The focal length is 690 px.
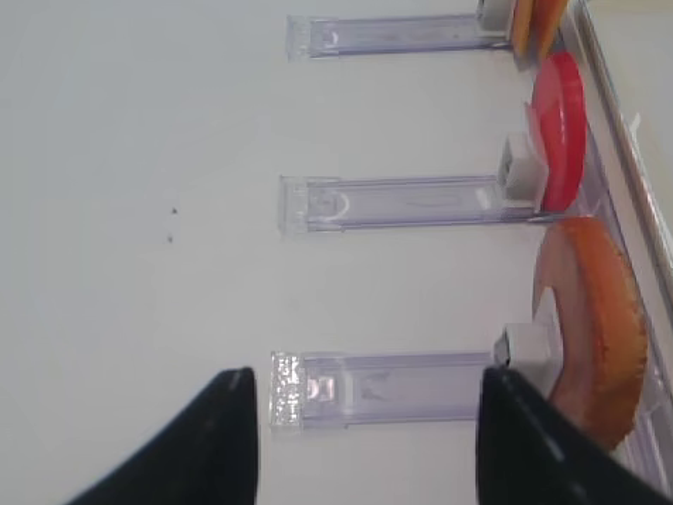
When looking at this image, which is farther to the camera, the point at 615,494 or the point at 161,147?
the point at 161,147

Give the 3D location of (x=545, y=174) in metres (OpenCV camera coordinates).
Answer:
(0.108, -0.040, 0.353)

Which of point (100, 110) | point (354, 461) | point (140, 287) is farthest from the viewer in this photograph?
point (100, 110)

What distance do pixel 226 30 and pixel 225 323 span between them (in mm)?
248

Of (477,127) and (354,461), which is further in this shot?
(477,127)

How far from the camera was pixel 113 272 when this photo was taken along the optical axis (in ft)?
1.309

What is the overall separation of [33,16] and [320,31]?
0.734 feet

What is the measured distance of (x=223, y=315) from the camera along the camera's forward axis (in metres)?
0.376

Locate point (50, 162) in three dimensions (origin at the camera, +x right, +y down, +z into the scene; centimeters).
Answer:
(-18.3, -5.8, 45.1)

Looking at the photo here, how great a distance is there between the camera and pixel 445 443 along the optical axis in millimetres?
322

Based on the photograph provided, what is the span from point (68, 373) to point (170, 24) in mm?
280

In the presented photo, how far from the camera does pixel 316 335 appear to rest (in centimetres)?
36.2

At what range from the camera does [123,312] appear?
1.257 feet

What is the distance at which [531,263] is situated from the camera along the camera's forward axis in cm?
37.0

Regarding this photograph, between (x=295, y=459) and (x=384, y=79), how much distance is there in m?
0.262

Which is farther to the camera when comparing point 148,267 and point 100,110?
point 100,110

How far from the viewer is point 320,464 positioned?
0.325 metres

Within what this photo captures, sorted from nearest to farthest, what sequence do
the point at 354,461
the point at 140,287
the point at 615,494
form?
the point at 615,494, the point at 354,461, the point at 140,287

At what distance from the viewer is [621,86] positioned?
1.420 ft

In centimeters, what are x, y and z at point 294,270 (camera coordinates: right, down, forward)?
(-2.4, 1.0, 38.7)

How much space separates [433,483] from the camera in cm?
31.3

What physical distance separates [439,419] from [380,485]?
0.041 m

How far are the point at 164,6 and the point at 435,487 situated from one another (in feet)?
1.342
